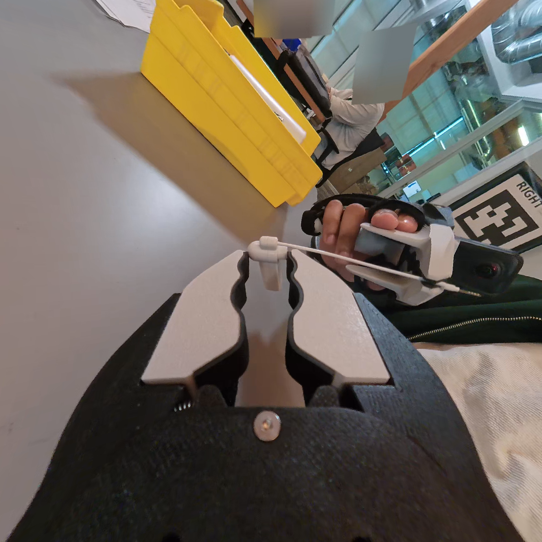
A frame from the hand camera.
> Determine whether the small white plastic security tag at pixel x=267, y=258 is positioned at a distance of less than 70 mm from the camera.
No
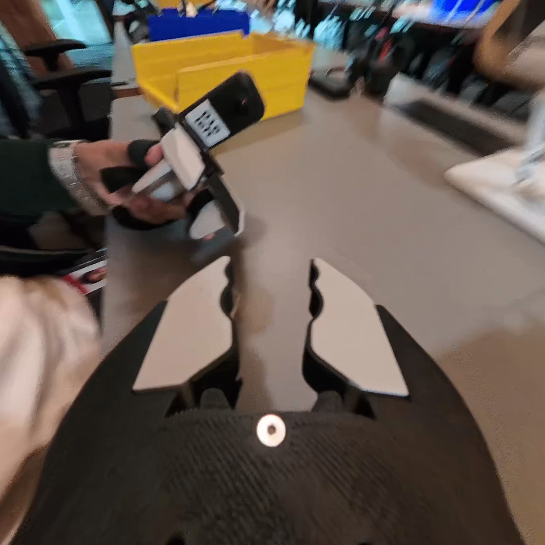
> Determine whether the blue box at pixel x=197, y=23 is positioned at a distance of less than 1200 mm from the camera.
Yes
